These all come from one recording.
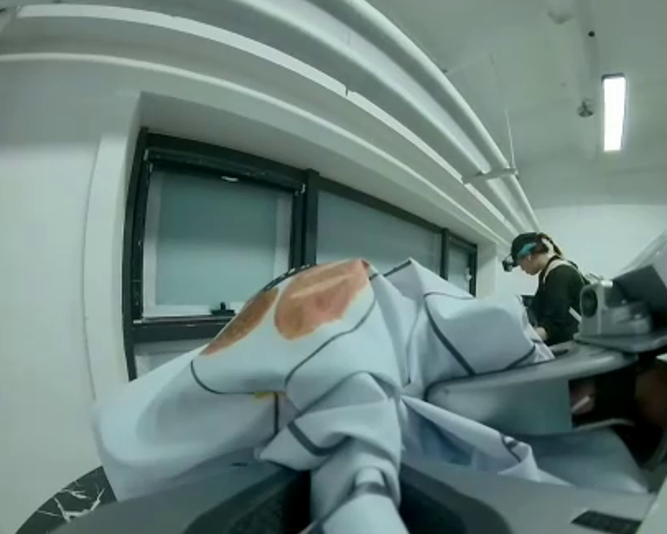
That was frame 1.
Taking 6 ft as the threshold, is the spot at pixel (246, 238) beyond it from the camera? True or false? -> false
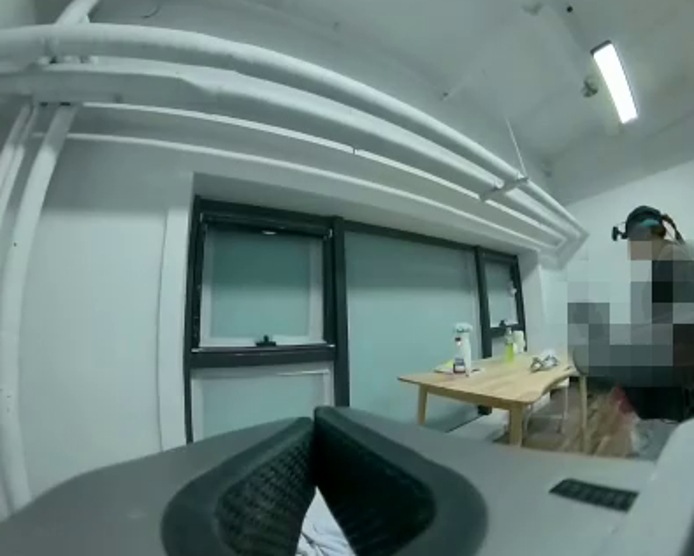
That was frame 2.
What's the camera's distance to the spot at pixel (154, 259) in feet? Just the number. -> 3.0
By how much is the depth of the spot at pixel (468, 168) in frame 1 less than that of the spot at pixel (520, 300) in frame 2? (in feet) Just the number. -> 4.4
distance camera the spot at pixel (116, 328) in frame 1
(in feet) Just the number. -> 2.2
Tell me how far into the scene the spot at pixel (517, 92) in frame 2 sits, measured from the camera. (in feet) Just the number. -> 7.4
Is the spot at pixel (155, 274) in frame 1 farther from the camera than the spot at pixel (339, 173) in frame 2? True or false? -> false
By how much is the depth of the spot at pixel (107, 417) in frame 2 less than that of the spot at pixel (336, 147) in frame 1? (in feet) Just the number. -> 1.7
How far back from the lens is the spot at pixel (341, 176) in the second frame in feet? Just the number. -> 5.0
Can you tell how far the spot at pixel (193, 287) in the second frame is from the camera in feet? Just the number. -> 4.0
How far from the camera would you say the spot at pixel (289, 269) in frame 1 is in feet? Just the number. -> 4.7
